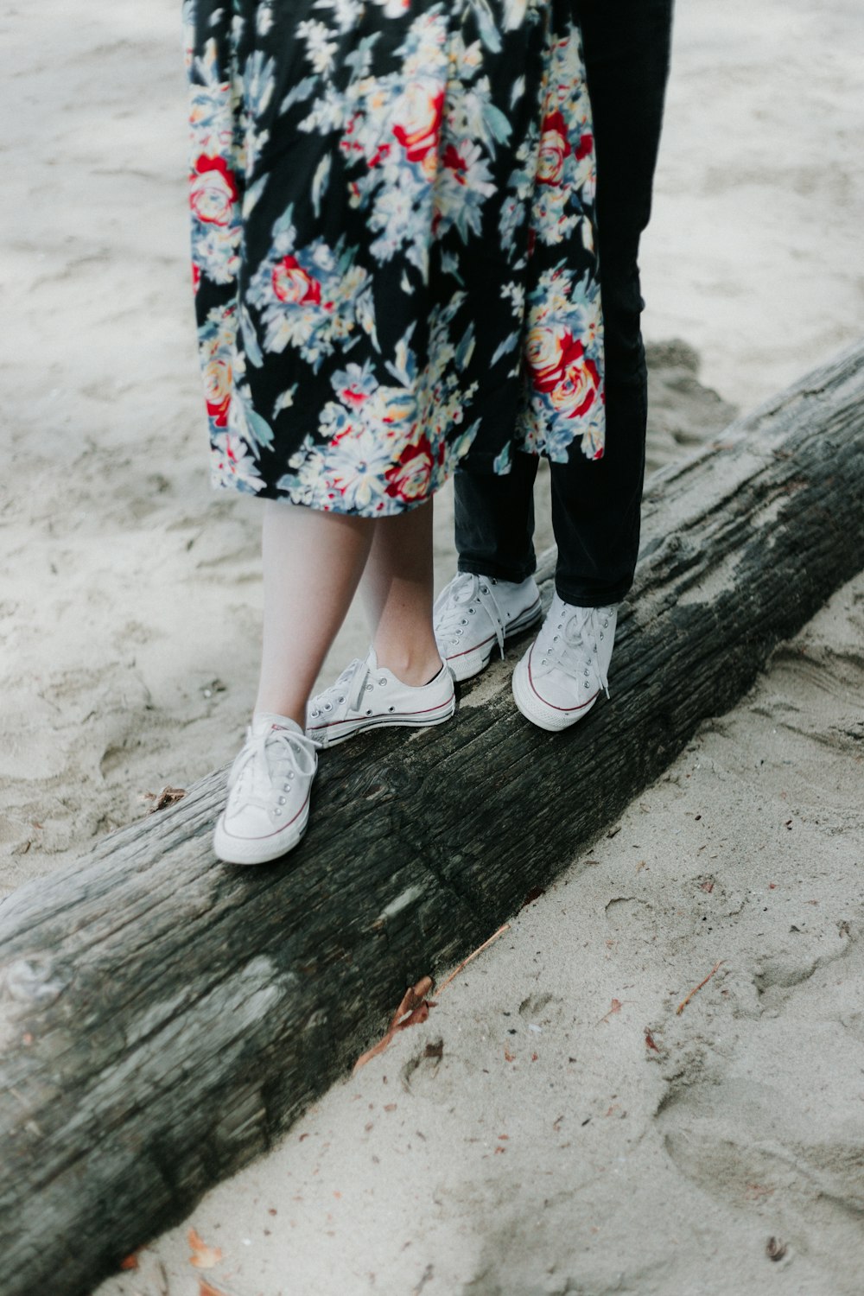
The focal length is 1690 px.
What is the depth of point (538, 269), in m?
2.312
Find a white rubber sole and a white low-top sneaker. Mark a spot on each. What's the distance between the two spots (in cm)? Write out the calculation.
White rubber sole: pixel (381, 722), depth: about 264.5 cm
White low-top sneaker: pixel (267, 793), depth: about 241.1 cm
Gap in the image plane: about 18.1 cm
Depth gap = 264.5 - 241.1 = 23.4 cm
Distance = sqrt(gap in the image plane^2 + depth gap^2) = sqrt(18.1^2 + 23.4^2) = 29.6 cm
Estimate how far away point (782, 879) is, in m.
2.694
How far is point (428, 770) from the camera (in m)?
2.598
